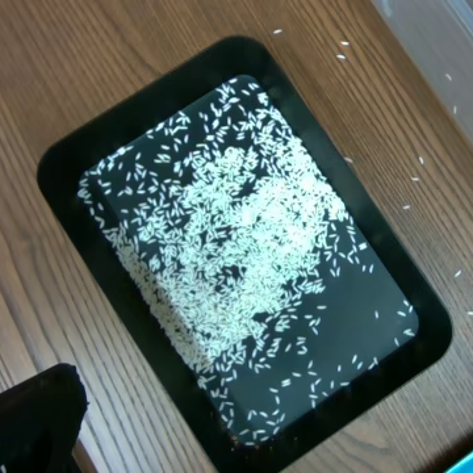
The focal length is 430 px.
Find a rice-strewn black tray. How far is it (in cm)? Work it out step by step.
Location: (268, 406)
Endpoints: (135, 94), (351, 419)
Apparent size = sqrt((351 - 135)**2 + (419 - 94)**2) = 390 px
Real size ~ 27.8 cm
Distance = focal length * real size / apparent size = 430 * 27.8 / 390 = 30.7 cm
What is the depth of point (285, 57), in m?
0.346
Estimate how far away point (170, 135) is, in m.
0.335
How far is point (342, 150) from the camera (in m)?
0.339
